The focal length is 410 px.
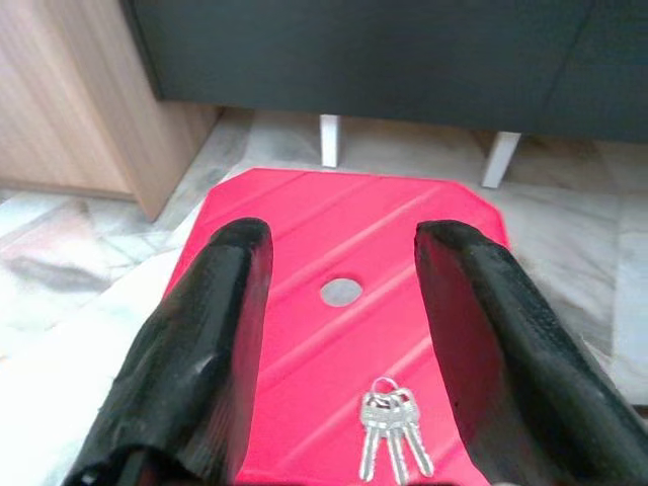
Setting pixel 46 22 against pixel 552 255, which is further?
pixel 552 255

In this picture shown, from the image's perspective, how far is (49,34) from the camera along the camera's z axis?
0.614m

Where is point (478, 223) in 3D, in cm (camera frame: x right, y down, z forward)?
(13.0, -1.2, 33.5)

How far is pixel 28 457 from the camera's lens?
2.056ft

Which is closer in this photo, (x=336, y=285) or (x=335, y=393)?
(x=335, y=393)

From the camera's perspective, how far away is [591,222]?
2.987ft

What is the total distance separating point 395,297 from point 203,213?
17.3 centimetres

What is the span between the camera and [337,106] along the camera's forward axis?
817 millimetres

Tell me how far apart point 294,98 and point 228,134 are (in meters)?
0.396

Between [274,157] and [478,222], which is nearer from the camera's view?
[478,222]

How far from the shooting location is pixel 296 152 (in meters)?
1.093

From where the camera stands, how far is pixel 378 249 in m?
0.312

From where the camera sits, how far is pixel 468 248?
0.243ft

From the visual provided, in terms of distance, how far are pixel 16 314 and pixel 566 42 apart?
1094 mm

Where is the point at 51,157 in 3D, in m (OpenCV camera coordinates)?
(-0.551, -0.166, 0.833)

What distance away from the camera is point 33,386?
69.9cm

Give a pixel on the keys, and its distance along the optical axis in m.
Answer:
(389, 433), 0.223 m

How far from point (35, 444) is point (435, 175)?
0.947 meters
